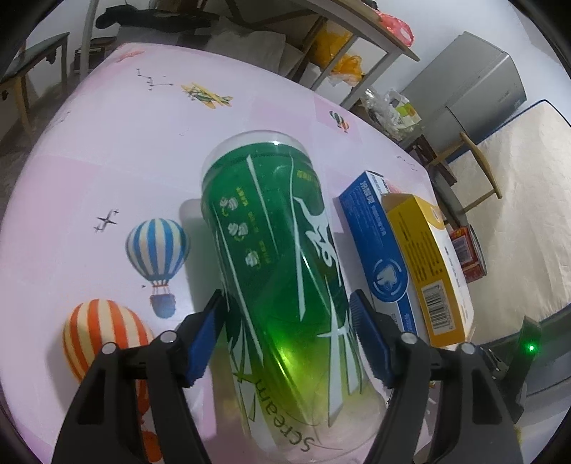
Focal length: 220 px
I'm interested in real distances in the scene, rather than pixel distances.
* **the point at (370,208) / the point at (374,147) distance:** 229 millimeters
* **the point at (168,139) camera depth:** 153 millimeters
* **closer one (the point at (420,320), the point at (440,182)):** The point at (420,320)
